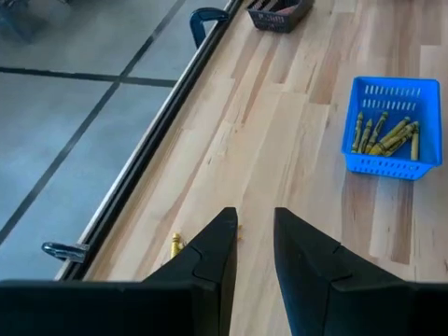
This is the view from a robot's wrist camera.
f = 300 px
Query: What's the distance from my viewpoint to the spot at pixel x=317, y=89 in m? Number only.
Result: 0.55
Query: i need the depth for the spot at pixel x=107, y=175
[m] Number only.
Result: 1.77
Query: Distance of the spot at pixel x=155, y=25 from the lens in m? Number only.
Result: 2.74
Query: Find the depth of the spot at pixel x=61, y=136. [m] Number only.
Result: 2.10
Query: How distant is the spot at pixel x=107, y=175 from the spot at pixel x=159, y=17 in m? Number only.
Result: 1.80
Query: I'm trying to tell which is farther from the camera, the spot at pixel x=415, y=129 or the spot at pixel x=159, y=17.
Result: spot at pixel x=159, y=17
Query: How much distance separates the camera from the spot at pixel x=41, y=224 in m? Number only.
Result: 1.67
